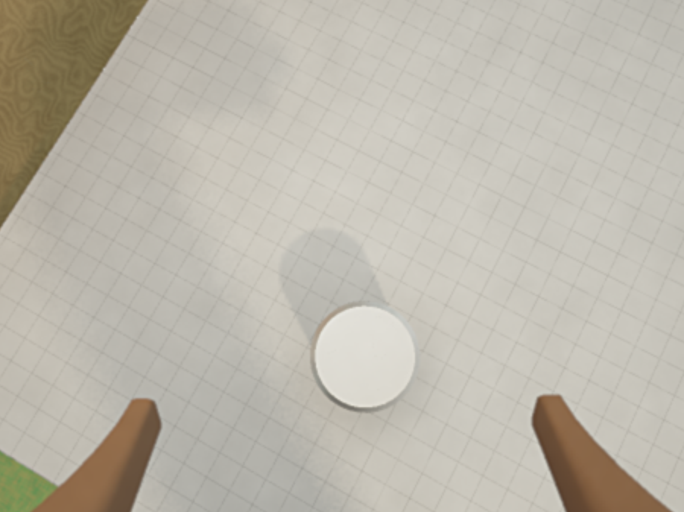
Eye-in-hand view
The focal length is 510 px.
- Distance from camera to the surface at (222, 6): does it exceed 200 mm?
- yes
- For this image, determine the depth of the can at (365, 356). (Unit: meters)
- Close to 0.335 m.
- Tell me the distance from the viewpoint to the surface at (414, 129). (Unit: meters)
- 0.477 m.
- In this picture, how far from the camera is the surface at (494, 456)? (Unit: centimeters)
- Roughly 42.6 cm.
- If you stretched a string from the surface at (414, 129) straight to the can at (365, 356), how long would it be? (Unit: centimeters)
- About 23.9 cm apart.
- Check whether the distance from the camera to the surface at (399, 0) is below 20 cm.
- no
